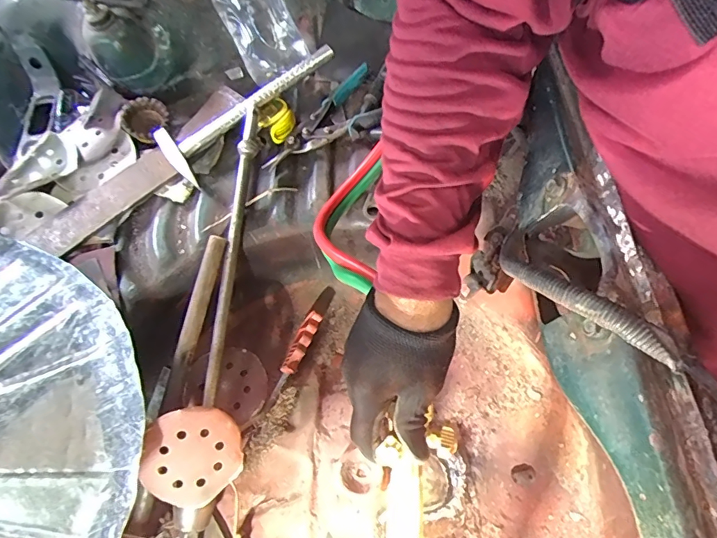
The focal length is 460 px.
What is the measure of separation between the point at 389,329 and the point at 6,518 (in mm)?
416

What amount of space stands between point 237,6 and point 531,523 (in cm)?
76.2

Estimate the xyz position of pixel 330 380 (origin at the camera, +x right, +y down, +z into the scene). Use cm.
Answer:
(-3.9, 15.6, 64.3)

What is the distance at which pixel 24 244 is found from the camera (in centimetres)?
60.4

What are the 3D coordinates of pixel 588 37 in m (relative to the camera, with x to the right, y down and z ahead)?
(0.166, -0.167, 0.332)

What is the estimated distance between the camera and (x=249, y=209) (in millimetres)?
628

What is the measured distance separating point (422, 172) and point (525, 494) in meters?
0.435

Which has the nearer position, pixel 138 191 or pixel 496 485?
pixel 496 485

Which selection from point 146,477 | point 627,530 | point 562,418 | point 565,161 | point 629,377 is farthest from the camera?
point 562,418

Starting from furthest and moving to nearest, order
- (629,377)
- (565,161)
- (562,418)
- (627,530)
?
(562,418) → (627,530) → (565,161) → (629,377)

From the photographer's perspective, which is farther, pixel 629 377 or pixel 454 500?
pixel 454 500

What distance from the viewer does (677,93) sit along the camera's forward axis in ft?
0.684

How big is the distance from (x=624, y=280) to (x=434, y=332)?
0.430 feet

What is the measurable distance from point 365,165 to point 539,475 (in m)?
0.445

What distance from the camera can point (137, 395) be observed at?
1.675ft

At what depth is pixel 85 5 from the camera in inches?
25.26

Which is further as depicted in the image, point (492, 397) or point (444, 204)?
point (492, 397)

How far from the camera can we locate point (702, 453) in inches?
8.80

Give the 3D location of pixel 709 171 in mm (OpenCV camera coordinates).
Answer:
(185, -51, 242)

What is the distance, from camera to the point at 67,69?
742 mm

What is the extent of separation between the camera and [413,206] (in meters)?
0.342

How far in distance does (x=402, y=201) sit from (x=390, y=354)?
0.116 metres

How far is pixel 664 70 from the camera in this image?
0.224 meters
